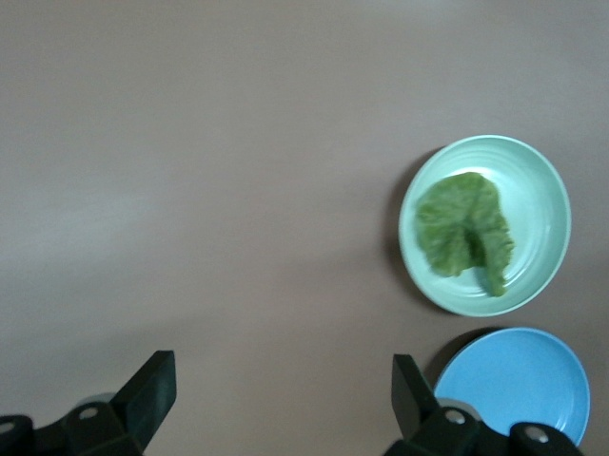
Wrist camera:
What's the straight distance from the lettuce near (463, 231) over to the blue plate near (523, 380), in inches? Answer in JSON. -> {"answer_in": 7.9}
How far away does pixel (558, 52) sit from the point where this was shot, in inches? Answer in JSON. -> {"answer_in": 16.6}
From the viewpoint of this shot, is the lettuce near (463, 231) under 7 in away? Answer in JSON. -> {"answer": false}
